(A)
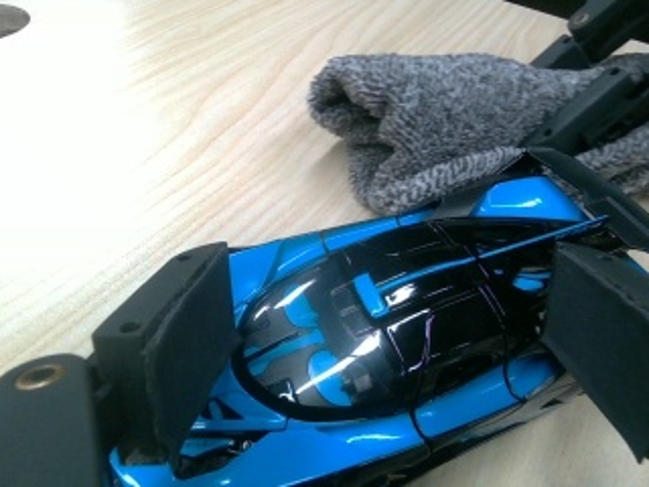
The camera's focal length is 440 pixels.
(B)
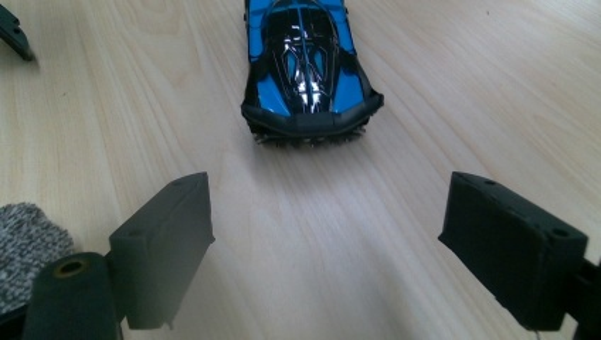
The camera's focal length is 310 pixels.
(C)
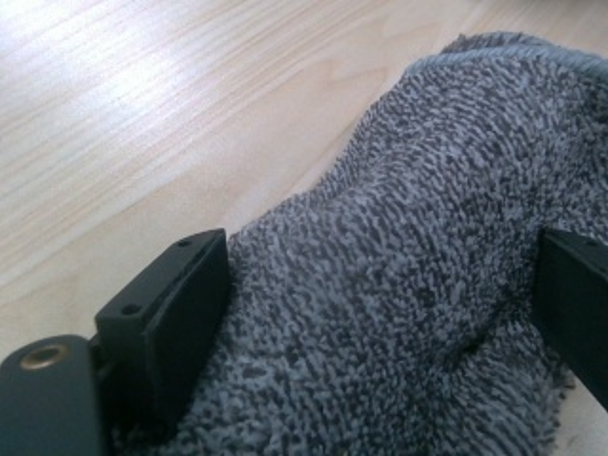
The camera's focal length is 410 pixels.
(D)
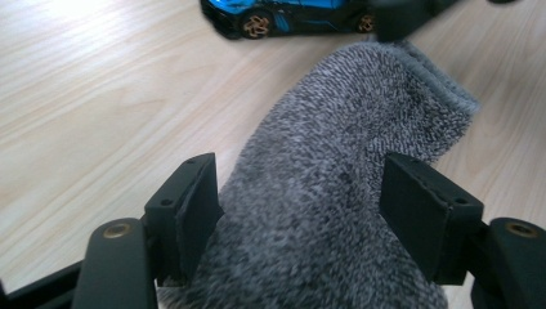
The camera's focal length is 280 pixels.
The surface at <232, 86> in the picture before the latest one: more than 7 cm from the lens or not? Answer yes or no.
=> Yes
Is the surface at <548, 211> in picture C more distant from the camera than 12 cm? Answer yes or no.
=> No
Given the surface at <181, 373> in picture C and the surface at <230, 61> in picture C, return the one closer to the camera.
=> The surface at <181, 373> in picture C is nearer.
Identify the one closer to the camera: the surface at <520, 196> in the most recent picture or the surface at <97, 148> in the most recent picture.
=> The surface at <97, 148> in the most recent picture is nearer.
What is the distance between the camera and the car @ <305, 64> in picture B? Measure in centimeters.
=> Roughly 16.2 cm from the viewpoint.
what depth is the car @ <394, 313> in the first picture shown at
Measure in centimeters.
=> Around 9.7 cm.
